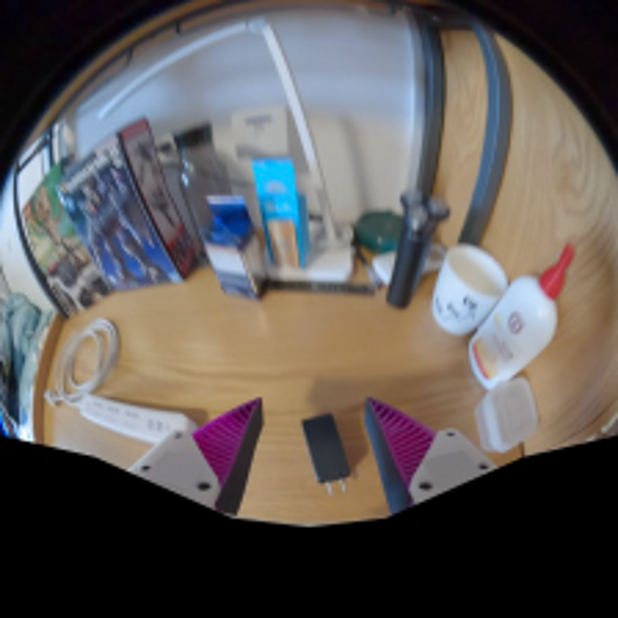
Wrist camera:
- depth at point (x=280, y=302): 0.348 m
- point (x=111, y=373) ↔ point (x=462, y=175) distance: 0.653 m
- line length point (x=139, y=200) to point (x=125, y=200): 0.026 m
- point (x=125, y=200) depth value: 0.238 m
- depth at point (x=481, y=310): 0.230 m
- point (x=462, y=175) camera depth: 0.286 m
